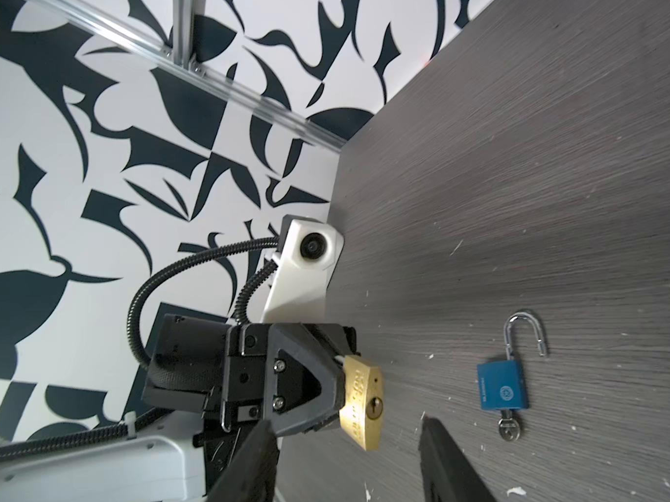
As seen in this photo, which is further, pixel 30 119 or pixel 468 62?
pixel 30 119

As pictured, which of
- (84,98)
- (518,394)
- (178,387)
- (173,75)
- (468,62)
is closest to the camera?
(518,394)

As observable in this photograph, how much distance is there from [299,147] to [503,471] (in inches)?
30.59

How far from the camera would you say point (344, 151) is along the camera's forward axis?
32.24 inches

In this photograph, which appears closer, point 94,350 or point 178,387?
point 178,387

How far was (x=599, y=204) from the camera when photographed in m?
0.243

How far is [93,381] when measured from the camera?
0.612 meters

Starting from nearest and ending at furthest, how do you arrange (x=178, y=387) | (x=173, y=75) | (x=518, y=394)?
(x=518, y=394)
(x=178, y=387)
(x=173, y=75)

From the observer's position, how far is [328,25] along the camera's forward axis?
0.595m

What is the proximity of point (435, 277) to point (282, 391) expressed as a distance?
240mm

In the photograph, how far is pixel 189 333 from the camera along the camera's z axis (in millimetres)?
280

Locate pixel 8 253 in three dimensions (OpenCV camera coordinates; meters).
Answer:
(-0.555, 0.003, 0.587)

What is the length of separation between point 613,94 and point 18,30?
94.5 centimetres

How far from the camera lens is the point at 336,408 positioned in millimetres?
167

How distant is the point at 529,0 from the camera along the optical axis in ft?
1.226

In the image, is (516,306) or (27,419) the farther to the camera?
(27,419)

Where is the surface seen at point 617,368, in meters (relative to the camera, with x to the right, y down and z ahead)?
(0.184, 0.071, 0.206)

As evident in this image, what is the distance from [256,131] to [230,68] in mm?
138

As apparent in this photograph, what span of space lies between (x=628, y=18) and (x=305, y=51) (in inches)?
21.09

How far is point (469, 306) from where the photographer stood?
331 millimetres

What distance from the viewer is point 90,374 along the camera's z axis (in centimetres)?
61.1

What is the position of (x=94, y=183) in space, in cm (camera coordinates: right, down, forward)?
(-46.2, -12.2, 65.8)

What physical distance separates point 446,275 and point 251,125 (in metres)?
0.641
